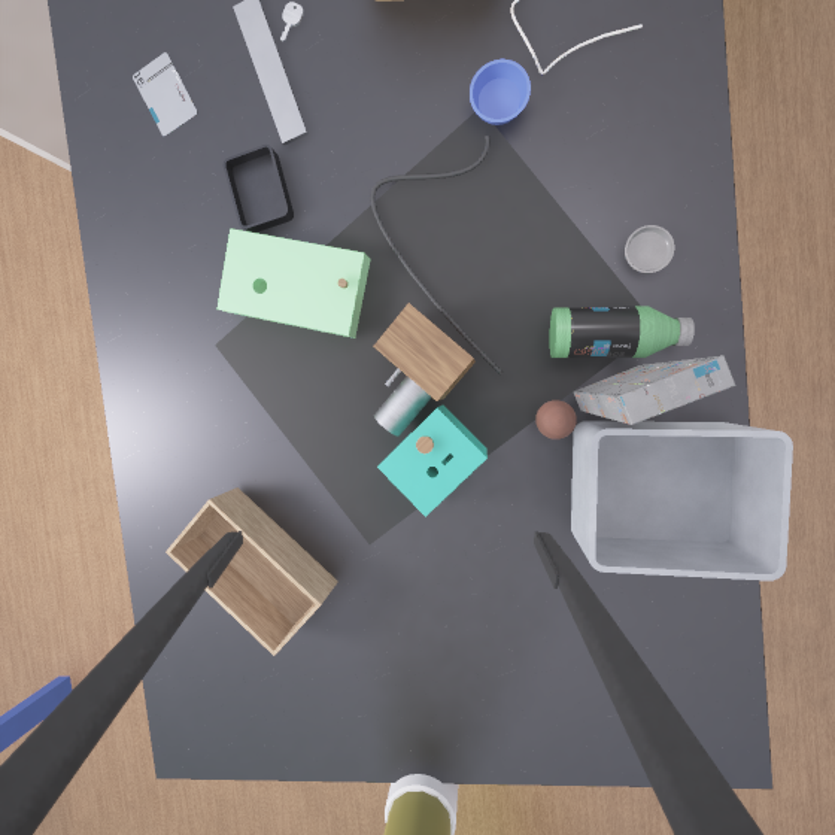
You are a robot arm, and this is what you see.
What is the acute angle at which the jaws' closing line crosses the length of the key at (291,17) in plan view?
64 deg
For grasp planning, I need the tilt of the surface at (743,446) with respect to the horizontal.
90 deg
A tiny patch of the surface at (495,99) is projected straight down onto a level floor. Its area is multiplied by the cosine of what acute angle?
0 deg
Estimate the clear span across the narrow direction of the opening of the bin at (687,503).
5.1 inches
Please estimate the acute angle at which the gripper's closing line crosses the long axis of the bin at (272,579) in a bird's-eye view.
41 deg
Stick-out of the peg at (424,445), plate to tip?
0.3 inches
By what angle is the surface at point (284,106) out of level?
0 deg
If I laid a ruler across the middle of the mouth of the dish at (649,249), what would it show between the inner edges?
1.9 inches
